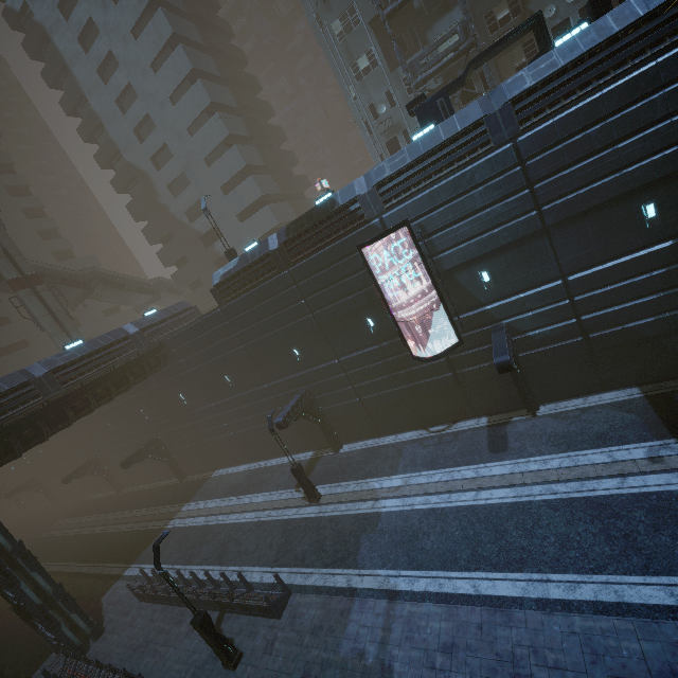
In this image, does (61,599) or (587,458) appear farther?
(61,599)

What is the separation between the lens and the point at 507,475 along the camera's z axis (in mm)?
14328

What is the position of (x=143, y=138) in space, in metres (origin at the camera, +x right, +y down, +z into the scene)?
(-20.54, -21.10, 35.62)

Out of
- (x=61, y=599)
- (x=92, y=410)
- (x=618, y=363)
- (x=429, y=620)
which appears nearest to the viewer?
(x=429, y=620)

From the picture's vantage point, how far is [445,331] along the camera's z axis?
17.2 meters

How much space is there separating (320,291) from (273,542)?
13.6 meters

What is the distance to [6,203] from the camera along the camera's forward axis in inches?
1657

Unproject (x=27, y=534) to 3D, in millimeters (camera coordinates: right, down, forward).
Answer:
(-37445, 23459, 40688)

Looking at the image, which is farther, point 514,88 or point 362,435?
point 362,435

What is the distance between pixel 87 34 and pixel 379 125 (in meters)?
31.3

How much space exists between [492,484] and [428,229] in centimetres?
1147

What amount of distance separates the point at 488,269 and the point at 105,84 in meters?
42.2

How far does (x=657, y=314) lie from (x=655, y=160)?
234 inches

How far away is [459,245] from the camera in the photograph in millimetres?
15484

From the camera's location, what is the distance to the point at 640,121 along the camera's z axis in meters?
11.7

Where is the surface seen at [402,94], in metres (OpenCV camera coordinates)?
(4.77, -18.48, 25.66)

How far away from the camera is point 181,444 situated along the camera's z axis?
30109mm

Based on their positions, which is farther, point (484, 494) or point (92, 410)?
point (92, 410)

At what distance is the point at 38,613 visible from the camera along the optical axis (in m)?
16.3

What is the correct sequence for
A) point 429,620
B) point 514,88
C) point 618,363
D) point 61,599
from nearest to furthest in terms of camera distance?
point 429,620
point 514,88
point 618,363
point 61,599

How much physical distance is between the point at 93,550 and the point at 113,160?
128ft

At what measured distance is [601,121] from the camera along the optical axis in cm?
1217

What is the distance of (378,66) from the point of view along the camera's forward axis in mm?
25438
